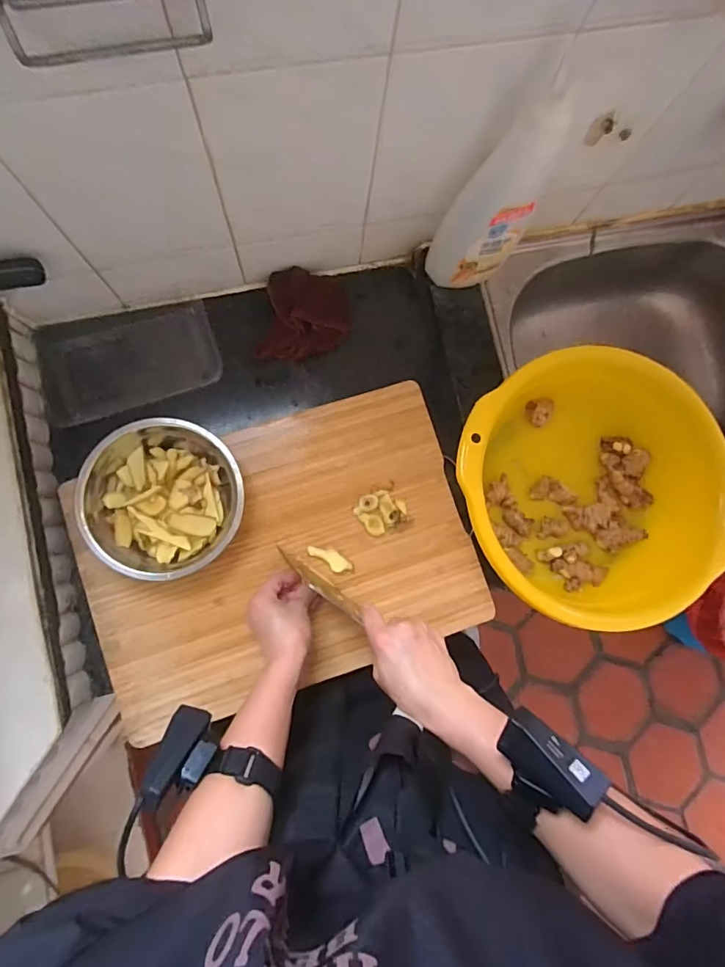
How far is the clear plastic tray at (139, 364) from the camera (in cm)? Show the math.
Endpoints: (42, 380), (217, 345)
Physical size ≈ 21.8 cm
Apparent size = √((217 − 42)² + (380 − 345)²) = 178 px
Focal length ≈ 480 px
Depth = focal length × physical size ÷ apparent size = 480 × 21.8 ÷ 178 = 58.8 cm
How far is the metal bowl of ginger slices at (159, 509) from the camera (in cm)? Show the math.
Endpoints: (74, 499), (245, 499)
Physical size ≈ 19.0 cm
Apparent size = 245 − 74 = 171 px
Depth = focal length × physical size ÷ apparent size = 480 × 19.0 ÷ 171 = 53.3 cm
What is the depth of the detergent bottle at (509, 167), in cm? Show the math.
Endpoints: (572, 88), (437, 286)
Physical size ≈ 24.7 cm
Apparent size = √((572 − 437)² + (286 − 88)²) = 240 px
Depth = focal length × physical size ÷ apparent size = 480 × 24.7 ÷ 240 = 49.4 cm
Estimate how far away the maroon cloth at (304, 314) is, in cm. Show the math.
Endpoints: (297, 266), (297, 362)
Physical size ≈ 12.1 cm
Apparent size = 362 − 266 = 96 px
Depth = focal length × physical size ÷ apparent size = 480 × 12.1 ÷ 96 = 60.5 cm
